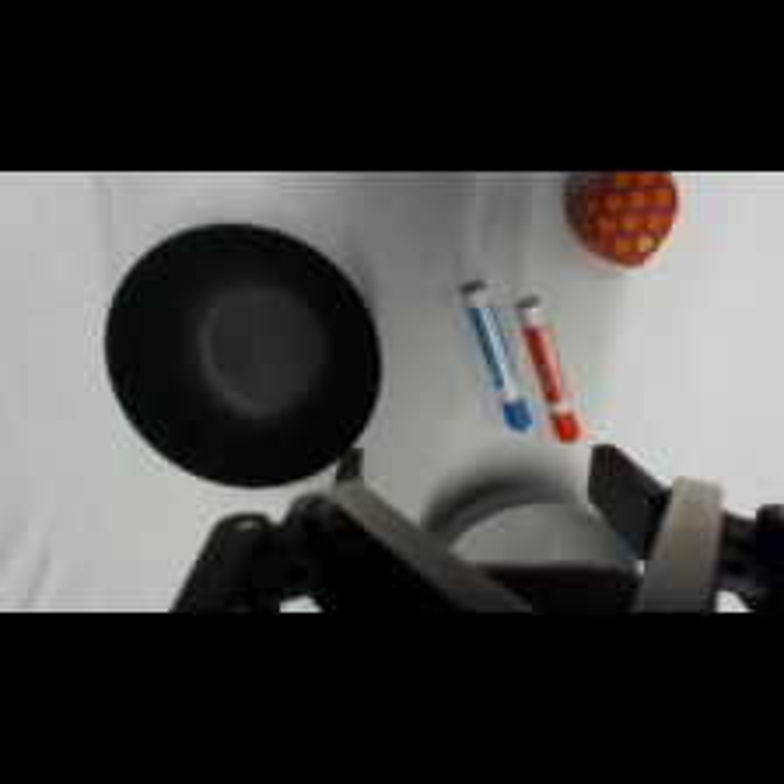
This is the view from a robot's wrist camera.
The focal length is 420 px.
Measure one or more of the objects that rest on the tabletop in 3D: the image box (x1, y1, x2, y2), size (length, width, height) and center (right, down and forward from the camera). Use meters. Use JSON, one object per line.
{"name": "black bowl", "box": [105, 224, 382, 486], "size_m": [0.170, 0.167, 0.056], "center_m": [-0.095, -0.024, 0.303]}

